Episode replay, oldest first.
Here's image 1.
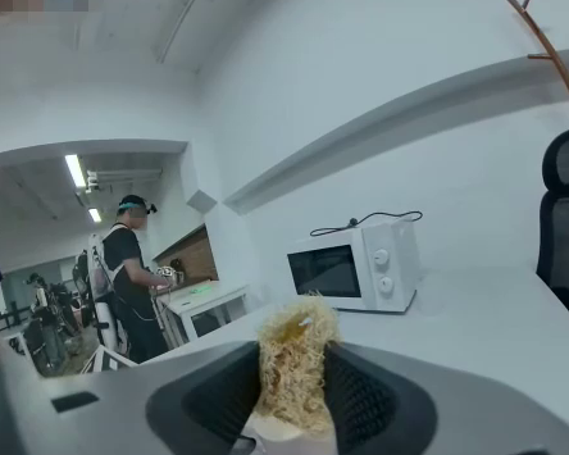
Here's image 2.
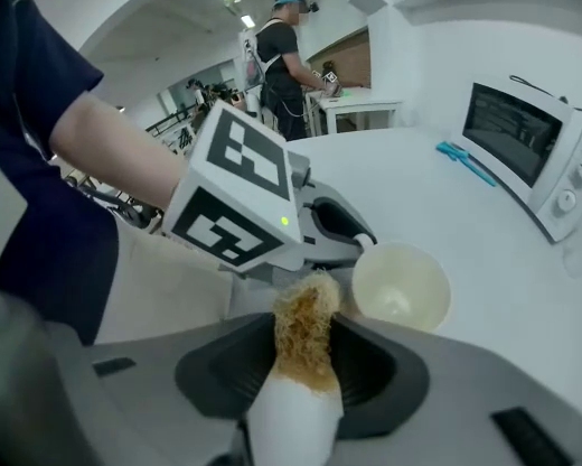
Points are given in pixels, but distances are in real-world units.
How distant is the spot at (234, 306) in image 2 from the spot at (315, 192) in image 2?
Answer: Roughly 197 mm in a straight line.
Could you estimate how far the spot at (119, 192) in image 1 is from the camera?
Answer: Close to 4209 mm.
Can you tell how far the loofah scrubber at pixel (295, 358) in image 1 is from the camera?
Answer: 89 mm, roughly.
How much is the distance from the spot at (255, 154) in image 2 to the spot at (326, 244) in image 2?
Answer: Roughly 93 mm in a straight line.
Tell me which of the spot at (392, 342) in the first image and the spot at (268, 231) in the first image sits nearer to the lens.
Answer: Looks like the spot at (392, 342) in the first image.
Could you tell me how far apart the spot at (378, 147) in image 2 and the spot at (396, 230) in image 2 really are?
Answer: They're about 324 mm apart.
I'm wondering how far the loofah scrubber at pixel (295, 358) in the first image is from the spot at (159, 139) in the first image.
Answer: About 1988 mm, straight-line.
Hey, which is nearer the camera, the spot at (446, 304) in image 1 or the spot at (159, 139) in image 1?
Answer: Closer: the spot at (446, 304) in image 1
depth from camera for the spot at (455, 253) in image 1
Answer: Looks like 643 mm.
